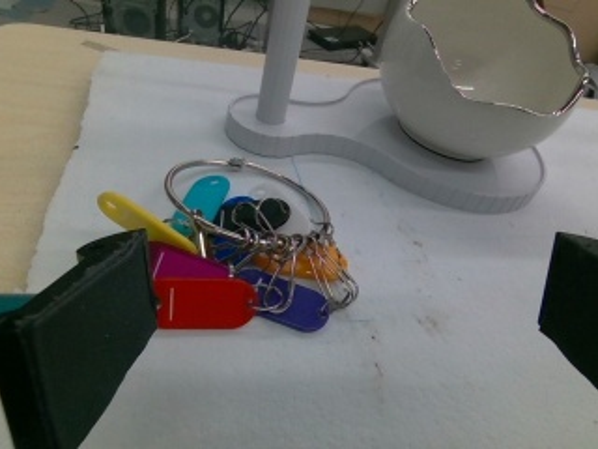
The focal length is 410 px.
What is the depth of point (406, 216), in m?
0.258
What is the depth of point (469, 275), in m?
0.232
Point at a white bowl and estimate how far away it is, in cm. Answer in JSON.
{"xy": [483, 73], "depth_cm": 32.9}
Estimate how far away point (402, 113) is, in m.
0.279
